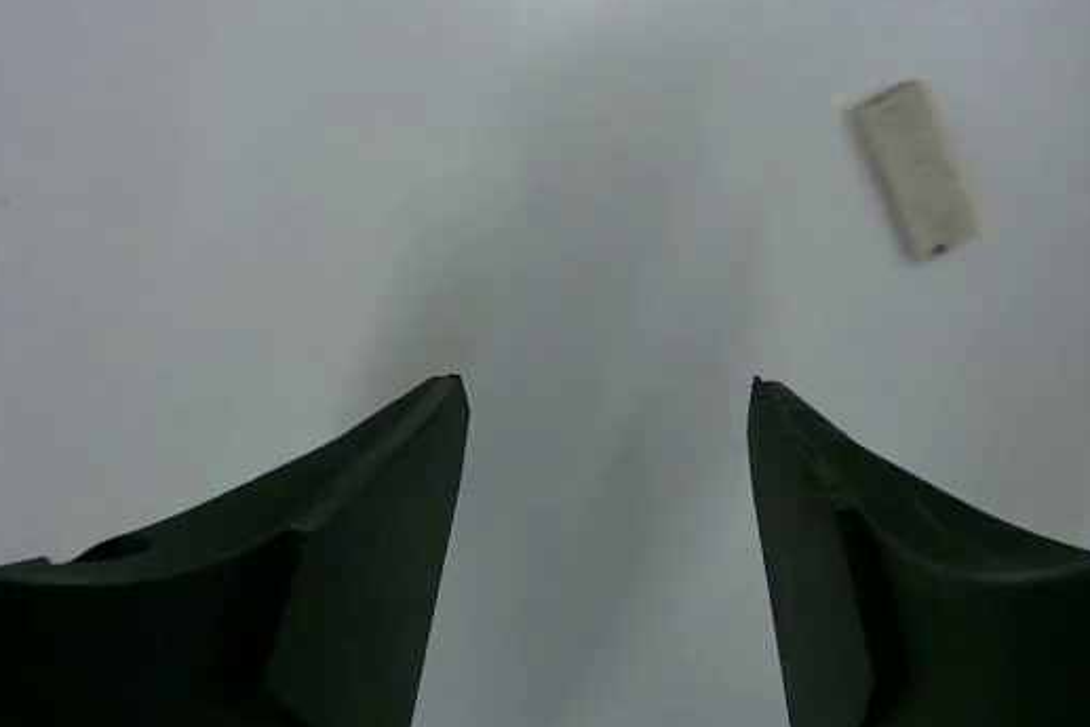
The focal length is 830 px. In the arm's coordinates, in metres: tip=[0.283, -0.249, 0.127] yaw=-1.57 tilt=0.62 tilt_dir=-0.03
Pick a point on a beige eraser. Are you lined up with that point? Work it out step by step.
Beige eraser: at (897, 121)
Spot straight below the gripper: (605, 260)
Error right in the picture ≈ 0.088 m
Error up in the picture ≈ 0.043 m
Picture right, in the arm's axes = (cos(yaw), sin(yaw)) = (cos(-1.57), sin(-1.57)) = (0.001, -1.000)
Picture up, in the arm's axes = (-sin(yaw), cos(yaw)) = (1.000, 0.001)
Move = error right × picture right + error up × picture up = 0.088 × (0.001, -1.000) + 0.043 × (1.000, 0.001) = (0.043, -0.088) m
Target = tip + move = (0.283, -0.249) + (0.043, -0.088) = (0.326, -0.337) m
Distance to move = √(0.043² + (-0.088)²) = 0.098 m
Lined up (within 0.02 m)? 0.098 ≥ 0.02, so no
